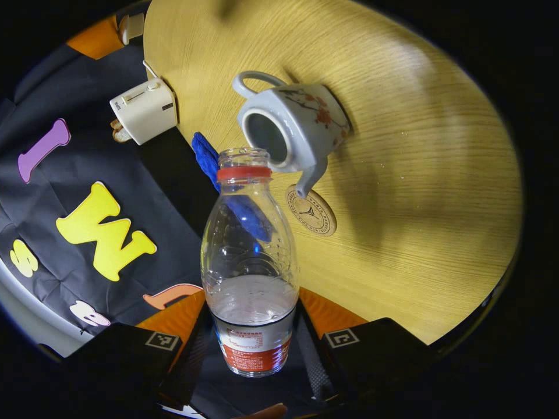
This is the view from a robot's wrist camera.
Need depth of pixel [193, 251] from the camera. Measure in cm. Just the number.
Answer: 60.6
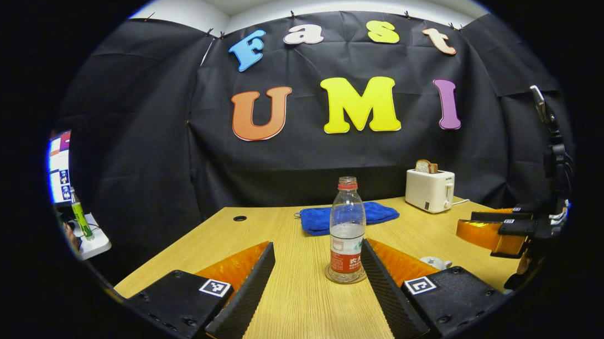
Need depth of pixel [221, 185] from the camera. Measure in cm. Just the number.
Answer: 77.2
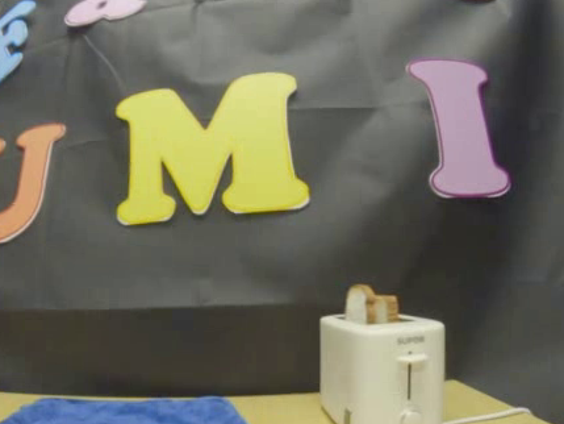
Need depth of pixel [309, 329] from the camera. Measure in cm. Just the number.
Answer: 75.2
